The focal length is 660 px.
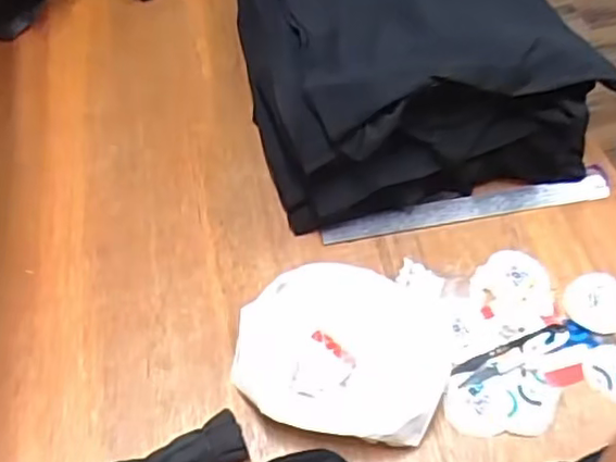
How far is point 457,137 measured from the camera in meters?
0.676

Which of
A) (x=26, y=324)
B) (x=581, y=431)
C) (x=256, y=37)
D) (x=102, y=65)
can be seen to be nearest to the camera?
(x=581, y=431)

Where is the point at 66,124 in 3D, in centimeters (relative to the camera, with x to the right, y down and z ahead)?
(-30.6, -13.5, 83.4)

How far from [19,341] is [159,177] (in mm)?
237

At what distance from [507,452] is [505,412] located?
0.036m

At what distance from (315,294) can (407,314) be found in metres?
0.094

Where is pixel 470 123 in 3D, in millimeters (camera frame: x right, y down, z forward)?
(164, -109, 665)

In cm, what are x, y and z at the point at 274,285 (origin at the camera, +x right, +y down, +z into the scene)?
(-3.5, 5.6, 68.4)

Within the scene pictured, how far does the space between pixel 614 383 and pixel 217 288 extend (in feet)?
1.320

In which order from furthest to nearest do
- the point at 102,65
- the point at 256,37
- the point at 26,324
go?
the point at 102,65 → the point at 256,37 → the point at 26,324

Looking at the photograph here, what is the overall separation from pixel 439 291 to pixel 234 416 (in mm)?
239

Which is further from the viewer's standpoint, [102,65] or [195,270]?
[102,65]

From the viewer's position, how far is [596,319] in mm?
670

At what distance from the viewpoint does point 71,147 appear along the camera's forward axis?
2.670 feet

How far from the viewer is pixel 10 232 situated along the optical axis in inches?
29.60

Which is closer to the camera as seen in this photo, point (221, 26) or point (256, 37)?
point (256, 37)

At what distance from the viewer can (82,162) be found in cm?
80.4

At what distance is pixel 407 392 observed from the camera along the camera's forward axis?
25.27 inches

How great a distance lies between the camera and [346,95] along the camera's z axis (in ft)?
2.048

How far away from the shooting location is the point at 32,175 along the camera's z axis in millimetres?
783

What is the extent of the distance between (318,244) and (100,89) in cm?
37.3

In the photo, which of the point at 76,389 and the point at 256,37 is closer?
the point at 76,389

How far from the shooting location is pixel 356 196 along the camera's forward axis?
2.245ft
